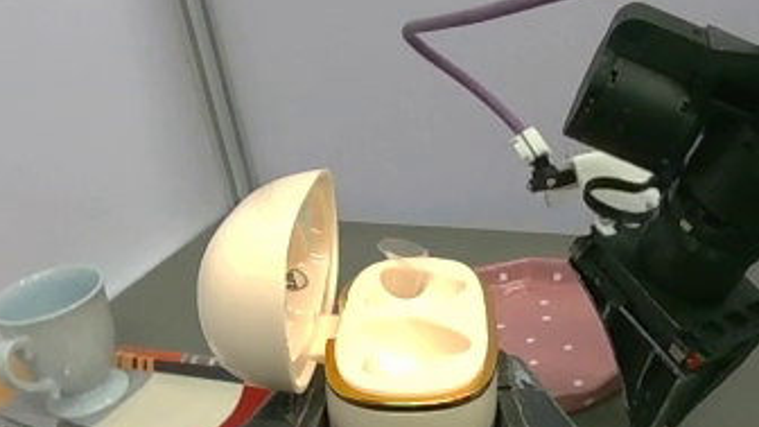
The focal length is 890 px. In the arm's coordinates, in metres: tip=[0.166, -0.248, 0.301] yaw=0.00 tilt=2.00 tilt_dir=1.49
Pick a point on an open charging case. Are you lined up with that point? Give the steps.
Open charging case: at (409, 385)
Where the gripper would land if lowered straight down: (414, 376)
Error right in the image ~ 0.004 m
Error up in the image ~ -0.035 m
Image right, in the arm's axes = (cos(yaw), sin(yaw)) = (cos(0.00), sin(0.00)) = (1.000, 0.000)
Image up, in the arm's axes = (-sin(yaw), cos(yaw)) = (0.000, 1.000)
Move = error right * image right + error up * image up = 0.004 * (1.000, 0.000) + (-0.035) * (0.000, 1.000) = (0.004, -0.035) m
Goal = tip + move = (0.166, -0.248) + (0.004, -0.035) = (0.170, -0.283) m
Length of the move = sqrt(0.004**2 + (-0.035)**2) = 0.035 m
Lined up (within 0.02 m)? 0.035 >= 0.02, so no
